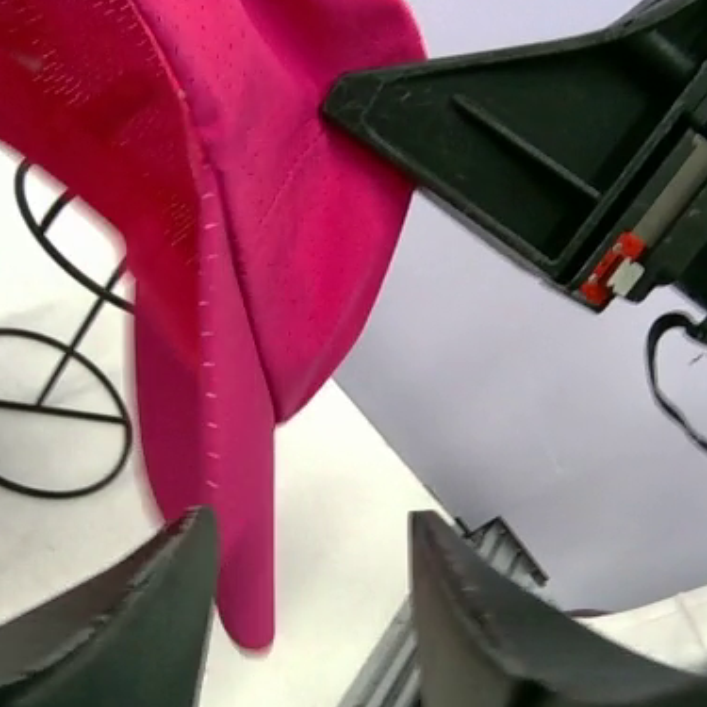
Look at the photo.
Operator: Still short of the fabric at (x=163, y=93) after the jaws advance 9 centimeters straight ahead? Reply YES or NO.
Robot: NO.
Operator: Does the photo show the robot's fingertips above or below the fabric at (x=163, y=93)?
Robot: The robot's fingertips appear below the fabric at (x=163, y=93) in the photo.
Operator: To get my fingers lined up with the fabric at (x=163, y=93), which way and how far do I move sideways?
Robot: Measured left/right from the fingertips, the fabric at (x=163, y=93) sits 3.3 centimeters left.
